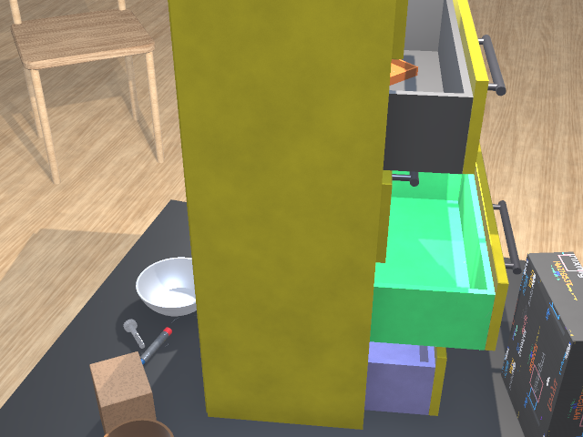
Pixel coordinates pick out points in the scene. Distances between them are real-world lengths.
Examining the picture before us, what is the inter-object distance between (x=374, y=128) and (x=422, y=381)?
37.2cm

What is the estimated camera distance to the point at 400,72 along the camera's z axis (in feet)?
3.149

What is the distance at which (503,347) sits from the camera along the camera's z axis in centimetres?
110.6

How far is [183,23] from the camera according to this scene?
2.289 feet

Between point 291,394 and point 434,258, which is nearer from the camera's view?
point 291,394

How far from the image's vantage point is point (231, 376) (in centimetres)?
95.1

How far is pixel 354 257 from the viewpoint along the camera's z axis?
0.827 meters

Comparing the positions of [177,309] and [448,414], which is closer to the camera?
[448,414]

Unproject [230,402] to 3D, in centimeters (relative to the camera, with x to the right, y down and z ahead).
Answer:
(-7.8, 23.9, 97.9)

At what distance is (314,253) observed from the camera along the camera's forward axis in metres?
0.830

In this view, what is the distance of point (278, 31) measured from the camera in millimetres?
692

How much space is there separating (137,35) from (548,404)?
211.4 centimetres

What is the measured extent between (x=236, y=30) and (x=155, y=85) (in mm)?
2013

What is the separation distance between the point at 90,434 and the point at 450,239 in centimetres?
56.1

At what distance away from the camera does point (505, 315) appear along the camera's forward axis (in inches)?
45.84

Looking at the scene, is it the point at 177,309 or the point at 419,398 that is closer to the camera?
the point at 419,398

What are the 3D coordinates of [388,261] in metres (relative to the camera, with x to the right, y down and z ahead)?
(0.135, 0.060, 1.051)

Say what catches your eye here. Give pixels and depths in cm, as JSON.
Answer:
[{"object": "bowl", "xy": [168, 287], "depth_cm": 121.0}, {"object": "bolt", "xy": [131, 329], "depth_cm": 112.0}]
